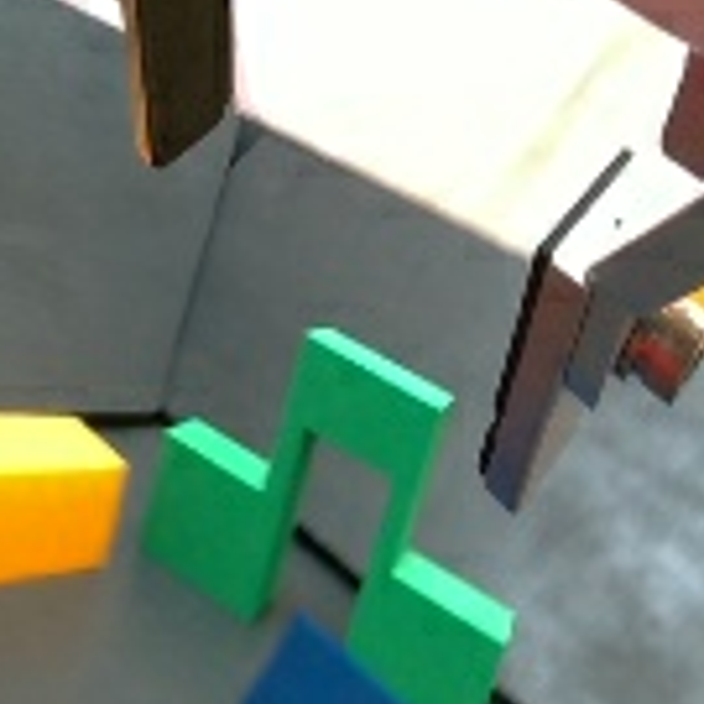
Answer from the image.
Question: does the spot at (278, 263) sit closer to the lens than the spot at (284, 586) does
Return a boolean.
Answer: false

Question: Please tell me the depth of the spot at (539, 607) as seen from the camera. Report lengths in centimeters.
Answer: Maybe 39.4 cm.

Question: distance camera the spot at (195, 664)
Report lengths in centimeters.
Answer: It's 30.8 cm away.

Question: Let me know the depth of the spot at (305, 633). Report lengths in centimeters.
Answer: I'd say 15.2 cm.

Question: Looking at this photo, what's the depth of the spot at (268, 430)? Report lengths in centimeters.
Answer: It's 47.7 cm away.

